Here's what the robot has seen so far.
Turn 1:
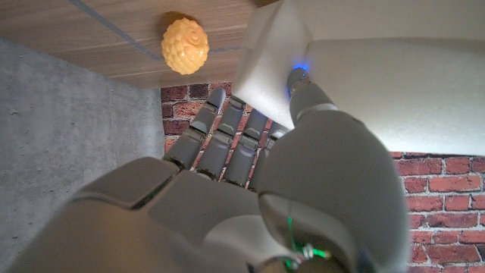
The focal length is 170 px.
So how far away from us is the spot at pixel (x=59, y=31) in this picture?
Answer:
about 33.0 centimeters
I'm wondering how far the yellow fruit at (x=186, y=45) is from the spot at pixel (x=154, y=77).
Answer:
about 37.4 centimeters
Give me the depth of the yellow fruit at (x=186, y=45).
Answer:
about 30.2 centimeters
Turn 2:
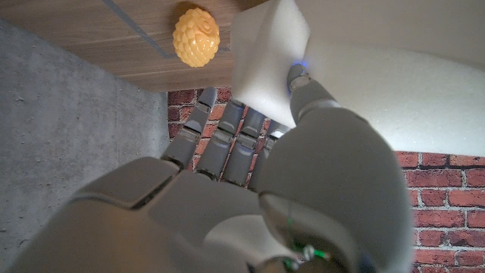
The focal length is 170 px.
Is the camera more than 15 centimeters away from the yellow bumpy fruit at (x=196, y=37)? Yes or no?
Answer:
yes
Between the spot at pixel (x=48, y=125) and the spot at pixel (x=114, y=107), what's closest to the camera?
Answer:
the spot at pixel (x=48, y=125)
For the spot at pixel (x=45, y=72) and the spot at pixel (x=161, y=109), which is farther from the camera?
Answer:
the spot at pixel (x=161, y=109)
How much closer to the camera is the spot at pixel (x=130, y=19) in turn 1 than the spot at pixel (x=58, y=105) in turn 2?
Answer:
9.8 centimeters
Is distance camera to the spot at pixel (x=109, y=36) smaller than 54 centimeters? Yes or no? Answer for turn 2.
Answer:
yes
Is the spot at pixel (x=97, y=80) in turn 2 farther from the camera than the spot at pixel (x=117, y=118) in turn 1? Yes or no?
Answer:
no
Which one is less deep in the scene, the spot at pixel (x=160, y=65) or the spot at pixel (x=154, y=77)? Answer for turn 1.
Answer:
the spot at pixel (x=160, y=65)
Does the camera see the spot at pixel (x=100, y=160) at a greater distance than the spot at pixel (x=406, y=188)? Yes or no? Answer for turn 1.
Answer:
no
